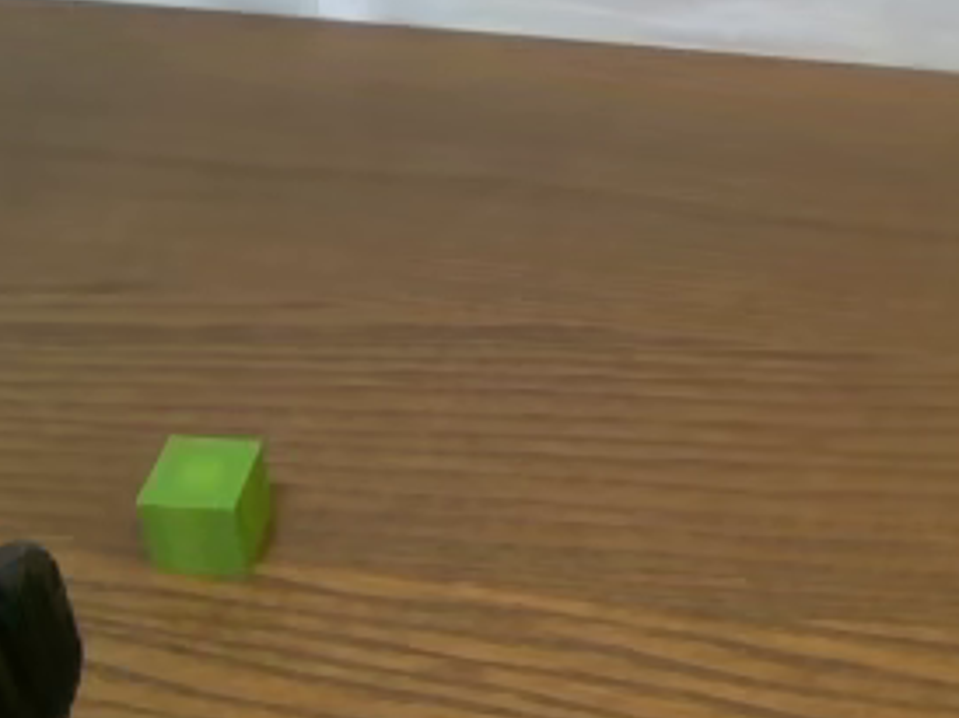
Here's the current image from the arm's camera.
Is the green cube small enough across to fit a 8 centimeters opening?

yes

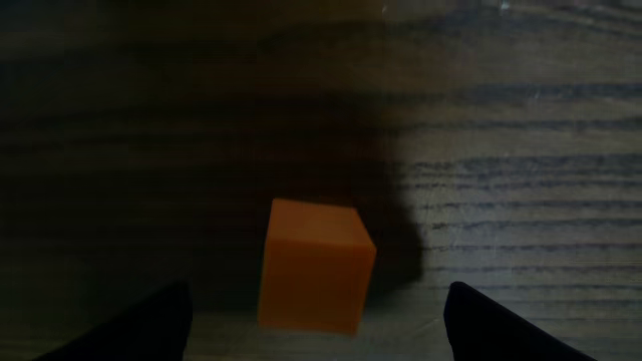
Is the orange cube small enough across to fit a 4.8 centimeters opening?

yes

